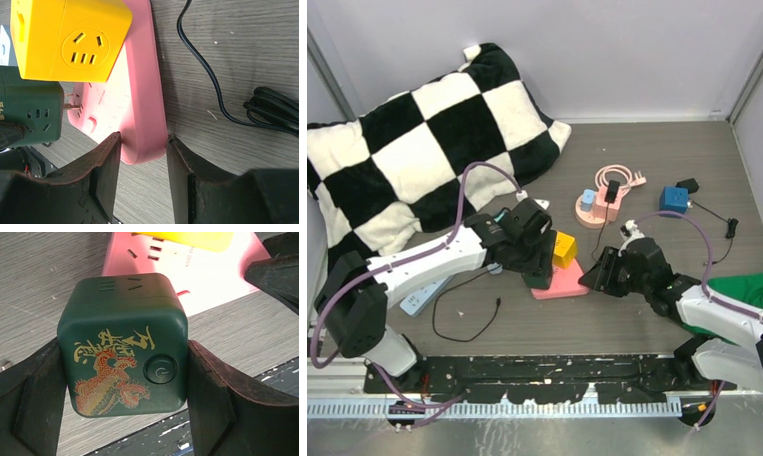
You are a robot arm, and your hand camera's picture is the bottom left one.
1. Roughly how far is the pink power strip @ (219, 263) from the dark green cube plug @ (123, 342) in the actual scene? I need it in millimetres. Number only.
105
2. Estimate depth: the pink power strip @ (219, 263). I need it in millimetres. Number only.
189
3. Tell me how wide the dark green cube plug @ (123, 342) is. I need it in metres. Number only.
0.054
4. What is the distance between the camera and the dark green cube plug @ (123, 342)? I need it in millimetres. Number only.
118
